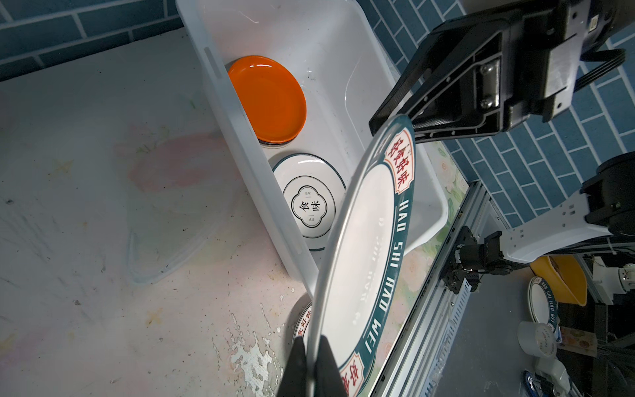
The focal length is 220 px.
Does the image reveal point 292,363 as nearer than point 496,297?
Yes

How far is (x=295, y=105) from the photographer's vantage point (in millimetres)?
433

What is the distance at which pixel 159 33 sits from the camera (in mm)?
379

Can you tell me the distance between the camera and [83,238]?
0.944 ft

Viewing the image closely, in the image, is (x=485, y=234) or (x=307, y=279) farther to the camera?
(x=485, y=234)

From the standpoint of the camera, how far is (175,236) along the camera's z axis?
33.5 centimetres

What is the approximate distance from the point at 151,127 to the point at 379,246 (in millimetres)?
377

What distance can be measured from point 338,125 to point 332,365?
0.501m

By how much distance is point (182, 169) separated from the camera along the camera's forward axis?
355 mm

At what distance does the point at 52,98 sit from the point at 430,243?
0.768 m

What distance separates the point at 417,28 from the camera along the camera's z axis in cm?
64.3

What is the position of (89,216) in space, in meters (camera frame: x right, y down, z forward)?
(-0.290, -0.002, 0.294)

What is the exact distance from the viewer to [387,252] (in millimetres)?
195

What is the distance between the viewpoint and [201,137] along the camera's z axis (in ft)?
1.240

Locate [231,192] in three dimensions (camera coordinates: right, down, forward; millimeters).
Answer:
(-134, -39, 383)

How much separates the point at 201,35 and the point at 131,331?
1.151ft

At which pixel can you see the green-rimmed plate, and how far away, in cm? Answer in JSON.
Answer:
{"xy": [360, 257], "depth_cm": 16.2}

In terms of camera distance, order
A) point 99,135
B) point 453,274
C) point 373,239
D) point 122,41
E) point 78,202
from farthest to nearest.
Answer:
1. point 453,274
2. point 122,41
3. point 99,135
4. point 78,202
5. point 373,239
